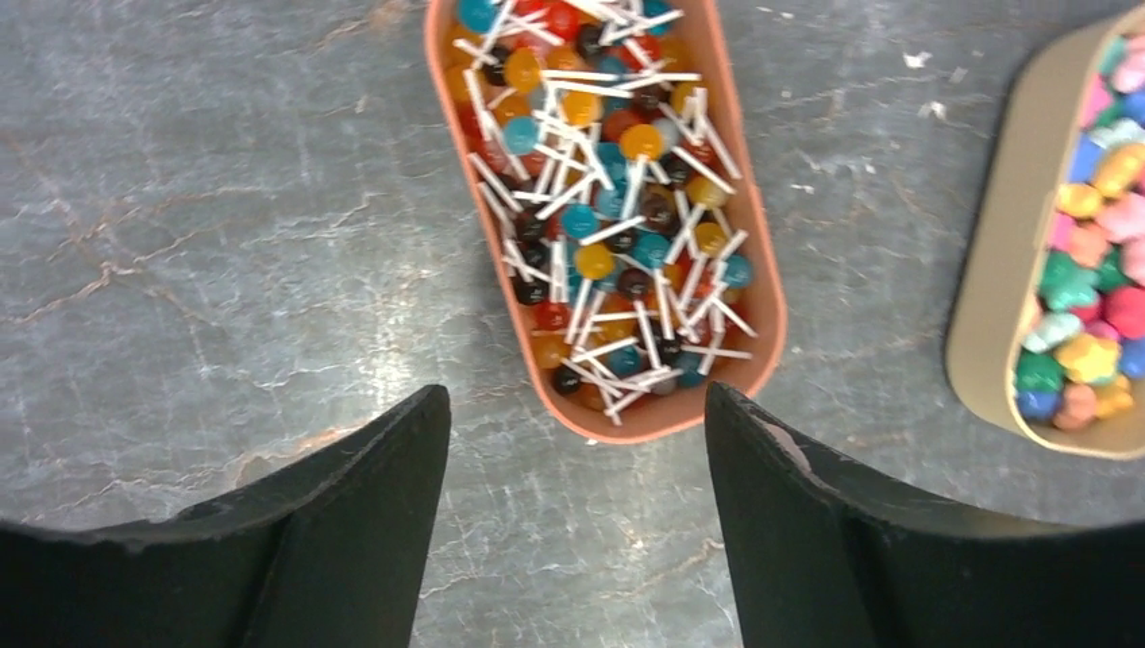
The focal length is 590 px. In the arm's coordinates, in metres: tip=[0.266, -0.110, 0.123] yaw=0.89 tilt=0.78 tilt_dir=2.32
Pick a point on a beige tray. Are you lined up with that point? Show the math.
Beige tray: at (1039, 131)
Spot straight below the gripper: (545, 345)
Gap right in the picture: about 0.210 m
Gap up in the picture: about 0.088 m
Picture right, in the arm's axes = (cos(yaw), sin(yaw)) = (cos(0.89), sin(0.89)) = (0.629, 0.777)
Picture up, in the arm's axes = (-sin(yaw), cos(yaw)) = (-0.777, 0.629)
Move = gap right * picture right + gap up * picture up = 0.210 * (0.629, 0.777) + 0.088 * (-0.777, 0.629) = (0.064, 0.219) m
Target = tip + move = (0.266, -0.110) + (0.064, 0.219) = (0.330, 0.109) m
Distance to move = sqrt(0.064^2 + 0.219^2) = 0.228 m
Lined up (within 0.02 m)? 0.228 >= 0.02, so no
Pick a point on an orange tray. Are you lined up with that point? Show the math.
Orange tray: at (674, 412)
Spot straight below the gripper: (545, 345)
Gap right in the picture: about 0.051 m
Gap up in the picture: about -0.027 m
Picture right, in the arm's axes = (cos(yaw), sin(yaw)) = (cos(0.89), sin(0.89)) = (0.629, 0.777)
Picture up, in the arm's axes = (-sin(yaw), cos(yaw)) = (-0.777, 0.629)
Move = gap right * picture right + gap up * picture up = 0.051 * (0.629, 0.777) + (-0.027) * (-0.777, 0.629) = (0.053, 0.023) m
Target = tip + move = (0.266, -0.110) + (0.053, 0.023) = (0.319, -0.087) m
Distance to move = sqrt(0.053^2 + 0.023^2) = 0.058 m
Lined up (within 0.02 m)? 0.058 >= 0.02, so no
